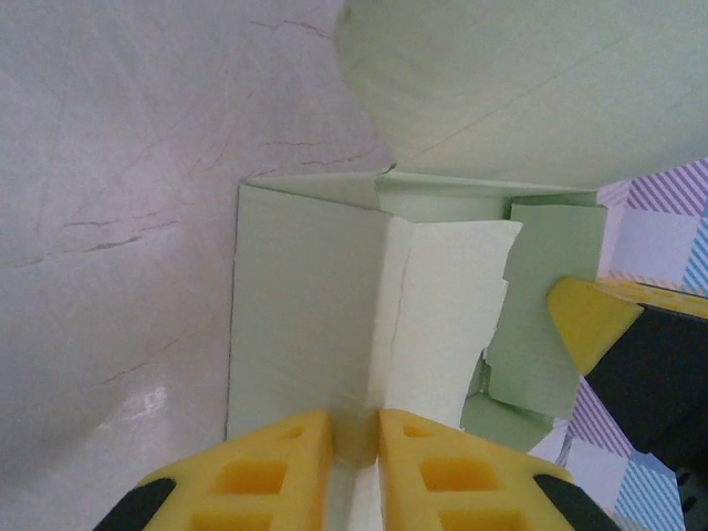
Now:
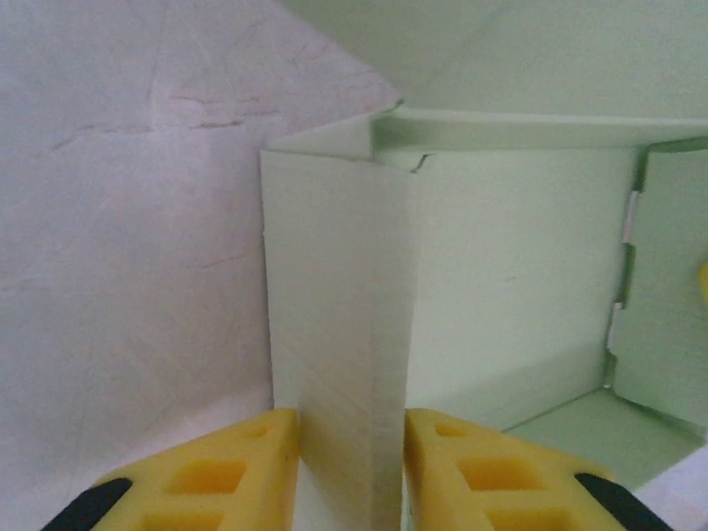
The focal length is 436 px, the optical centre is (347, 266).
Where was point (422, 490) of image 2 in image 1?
on the gripper
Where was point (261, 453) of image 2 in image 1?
on the gripper
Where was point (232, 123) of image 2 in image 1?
[130, 240]
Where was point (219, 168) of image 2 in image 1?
[118, 285]
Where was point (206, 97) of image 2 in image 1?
[102, 220]
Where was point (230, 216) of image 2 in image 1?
[131, 328]
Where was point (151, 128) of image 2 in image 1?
[42, 258]
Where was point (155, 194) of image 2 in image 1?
[49, 322]
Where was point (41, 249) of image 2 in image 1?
out of view
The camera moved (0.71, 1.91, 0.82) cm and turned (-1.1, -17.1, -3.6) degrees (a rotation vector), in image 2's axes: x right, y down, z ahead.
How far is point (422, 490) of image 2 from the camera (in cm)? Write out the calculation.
Match in image 1: it moves with the camera, so can't triangulate
Depth by eye ~ 7.3 cm
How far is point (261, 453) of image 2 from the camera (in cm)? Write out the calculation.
Match in image 1: it moves with the camera, so can't triangulate
Depth by eye ~ 7.0 cm
